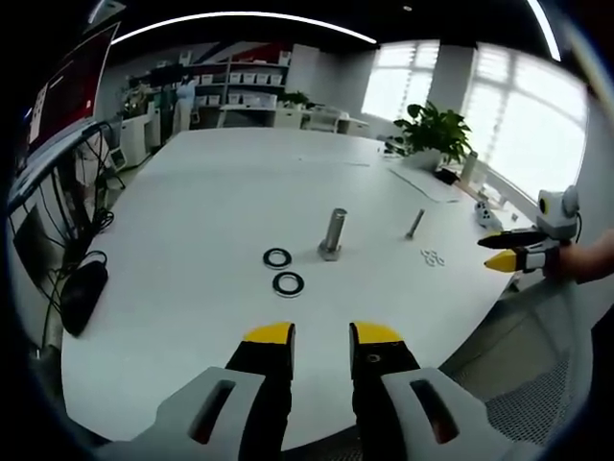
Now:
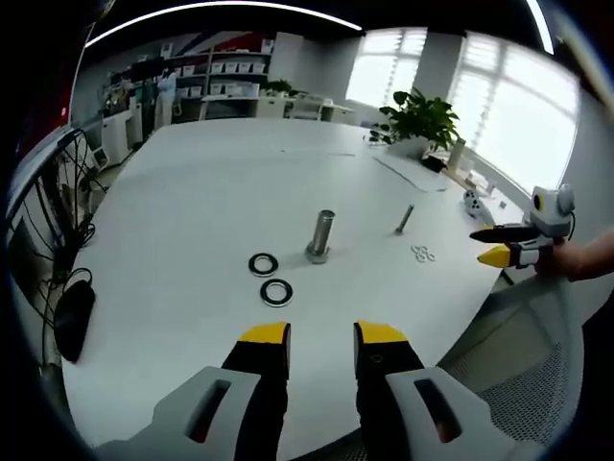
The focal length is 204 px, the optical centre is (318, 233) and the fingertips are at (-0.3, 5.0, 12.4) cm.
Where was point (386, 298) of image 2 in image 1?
[393, 297]
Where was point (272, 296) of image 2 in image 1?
[284, 287]
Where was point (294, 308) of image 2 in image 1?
[304, 300]
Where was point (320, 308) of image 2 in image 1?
[330, 302]
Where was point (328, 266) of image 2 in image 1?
[339, 264]
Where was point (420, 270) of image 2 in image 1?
[429, 273]
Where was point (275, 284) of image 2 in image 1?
[287, 276]
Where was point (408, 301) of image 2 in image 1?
[415, 302]
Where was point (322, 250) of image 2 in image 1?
[334, 247]
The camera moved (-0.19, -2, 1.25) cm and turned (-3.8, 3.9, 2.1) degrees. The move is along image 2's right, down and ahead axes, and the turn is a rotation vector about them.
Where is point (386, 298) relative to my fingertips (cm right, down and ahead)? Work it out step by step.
In image 1: (393, 297)
Lens distortion: small
With the camera's turn undone = (393, 297) rotated by (3.8, -3.9, -2.1) degrees = (378, 279)
Shift in y = 279 - 298 = -19 px
Pixels from centre = 279 - 233 = 46 px
Depth = (focal length * move down - pixels from centre * move ahead) / shift = (204 * (-2) - 46 * 1.25) / (-19) = (-408 - 57.5) / (-19) = -465.5 / (-19) = 24.5 cm
Right of the camera ~ 8.7 cm
Down from the camera ~ 8.4 cm
From the fingertips = (right, down, depth) - fingertips = (8.7, 8.4, 24.5) - (-0.3, 5.0, 12.4) = (9.0, 3.4, 12.1) cm
If I closed now, would that point be between the fingertips? no
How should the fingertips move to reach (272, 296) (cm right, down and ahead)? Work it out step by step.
In image 1: (284, 287)
Lens distortion: small
With the camera's turn undone = (284, 287) rotated by (3.8, -3.9, -2.1) degrees = (272, 275)
Shift in y = 275 - 296 = -21 px
Pixels from centre = 275 - 233 = 42 px
Depth = (focal length * move down - pixels from centre * move ahead) / shift = (204 * (-2) - 42 * 1.25) / (-21) = (-408 - 52.5) / (-21) = -460.5 / (-21) = 21.9 cm
Right of the camera ~ -5.2 cm
Down from the camera ~ 7.1 cm
From the fingertips = (right, down, depth) - fingertips = (-5.2, 7.1, 21.9) - (-0.3, 5.0, 12.4) = (-4.9, 2.1, 9.5) cm
If I closed now, would that point be between the fingertips? no
